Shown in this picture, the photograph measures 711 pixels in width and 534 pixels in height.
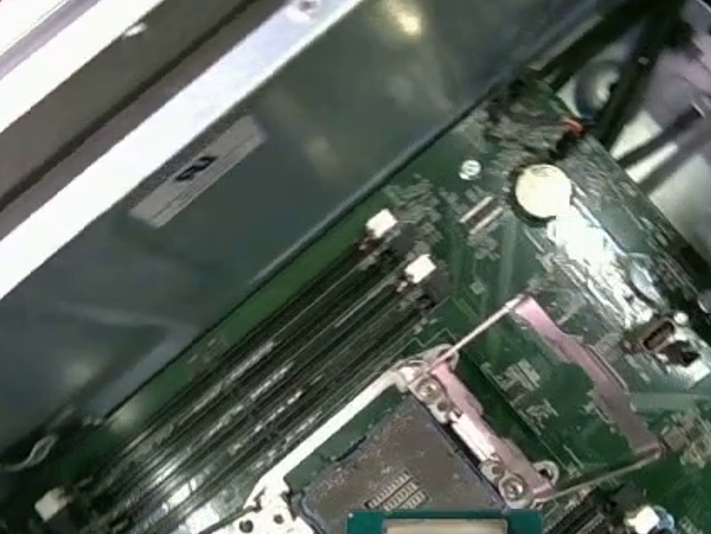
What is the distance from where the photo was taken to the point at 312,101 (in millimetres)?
147

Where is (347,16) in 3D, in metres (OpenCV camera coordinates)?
(-0.001, -0.037, 0.103)

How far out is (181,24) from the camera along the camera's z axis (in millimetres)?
100

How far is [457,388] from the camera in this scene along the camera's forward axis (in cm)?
22.9

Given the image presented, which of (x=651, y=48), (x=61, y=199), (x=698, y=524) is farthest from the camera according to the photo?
(x=651, y=48)

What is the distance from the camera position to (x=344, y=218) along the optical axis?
25.0 cm

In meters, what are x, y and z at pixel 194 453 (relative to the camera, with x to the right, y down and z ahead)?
(-0.058, 0.068, 0.240)

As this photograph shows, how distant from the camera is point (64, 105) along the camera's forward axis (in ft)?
0.327

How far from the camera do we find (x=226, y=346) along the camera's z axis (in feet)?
0.808

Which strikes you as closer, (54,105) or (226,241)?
(54,105)

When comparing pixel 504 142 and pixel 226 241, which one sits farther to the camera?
pixel 504 142

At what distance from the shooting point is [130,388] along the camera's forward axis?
0.799ft

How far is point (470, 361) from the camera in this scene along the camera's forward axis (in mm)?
241

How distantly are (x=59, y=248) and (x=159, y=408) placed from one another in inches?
6.14

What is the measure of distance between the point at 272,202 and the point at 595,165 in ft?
0.424

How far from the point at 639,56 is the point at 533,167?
6.7 cm

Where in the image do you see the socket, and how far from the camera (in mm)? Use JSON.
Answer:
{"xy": [383, 491], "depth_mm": 234}

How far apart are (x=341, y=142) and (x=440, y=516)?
10.1 cm
